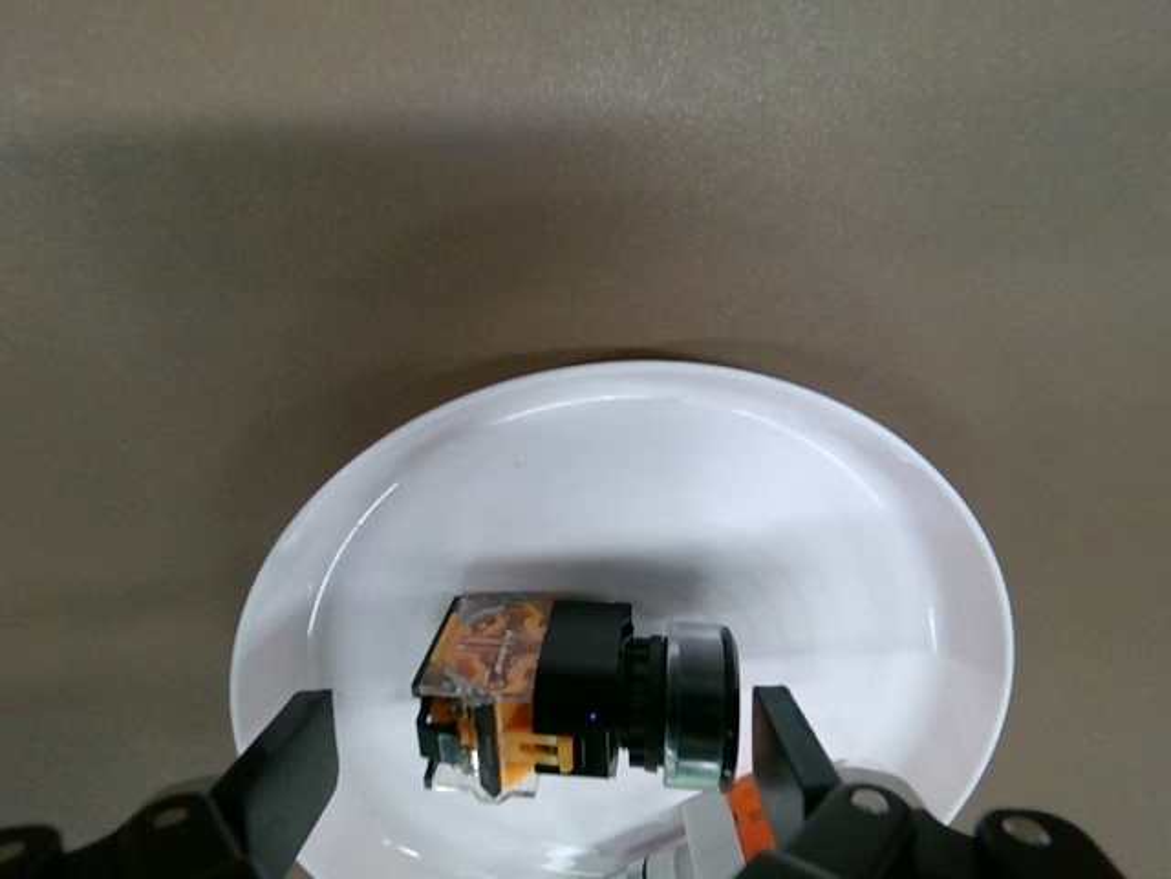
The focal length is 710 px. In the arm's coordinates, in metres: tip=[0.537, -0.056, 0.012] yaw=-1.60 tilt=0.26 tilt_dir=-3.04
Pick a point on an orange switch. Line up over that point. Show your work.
Orange switch: at (577, 715)
Spot straight below the gripper: (543, 700)
Offset right in the image ≈ 0.008 m
Offset up in the image ≈ 0.011 m (as if seen from straight overhead; perspective puts the point's pixel below the landing spot)
Image right, in the arm's axes = (cos(yaw), sin(yaw)) = (cos(-1.60), sin(-1.60)) = (-0.029, -1.000)
Image up, in the arm's axes = (-sin(yaw), cos(yaw)) = (1.000, -0.029)
Move = offset right · image right + offset up · image up = 0.008 · (-0.029, -1.000) + 0.011 · (1.000, -0.029) = (0.011, -0.008) m
New position = tip + move = (0.537, -0.056) + (0.011, -0.008) = (0.548, -0.064) m
Distance to move = √(0.011² + (-0.008)²) = 0.014 m
Lined up before the move (within 0.02 m)? 0.014 < 0.02, so yes
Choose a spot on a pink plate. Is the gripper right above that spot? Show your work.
Pink plate: at (604, 477)
Spot straight below the gripper: (543, 700)
Offset right in the image ≈ 0.016 m
Offset up in the image ≈ 0.049 m
Image right, in the arm's axes = (cos(yaw), sin(yaw)) = (cos(-1.60), sin(-1.60)) = (-0.029, -1.000)
Image up, in the arm's axes = (-sin(yaw), cos(yaw)) = (1.000, -0.029)
Move = offset right · image right + offset up · image up = 0.016 · (-0.029, -1.000) + 0.049 · (1.000, -0.029) = (0.049, -0.017) m
New position = tip + move = (0.537, -0.056) + (0.049, -0.017) = (0.586, -0.073) m
Distance to move = √(0.049² + (-0.017)²) = 0.052 m
Lined up (within 0.02 m)? 0.052 ≥ 0.02, so no
